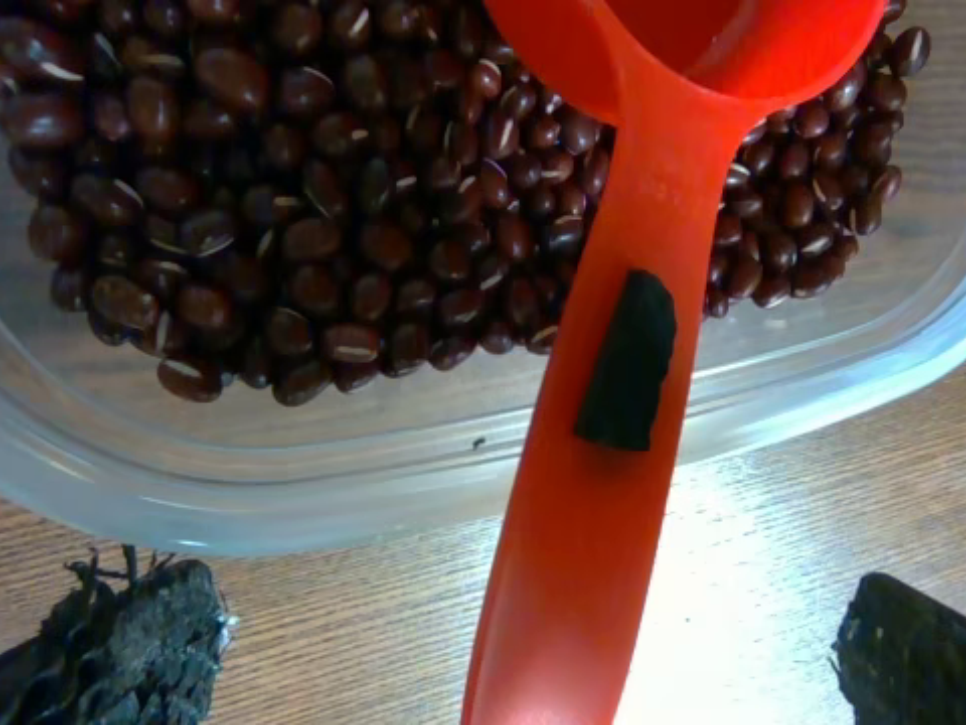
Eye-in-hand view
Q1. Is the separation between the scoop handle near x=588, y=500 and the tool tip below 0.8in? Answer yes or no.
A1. No

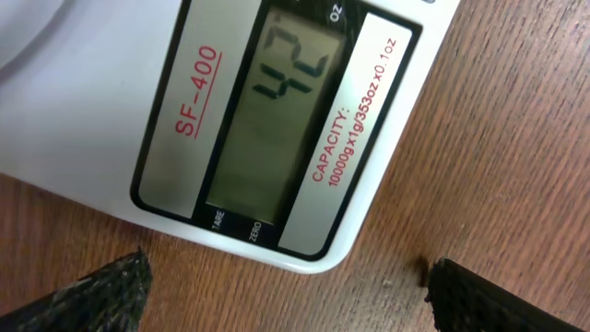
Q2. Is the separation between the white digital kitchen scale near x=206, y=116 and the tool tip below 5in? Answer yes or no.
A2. Yes

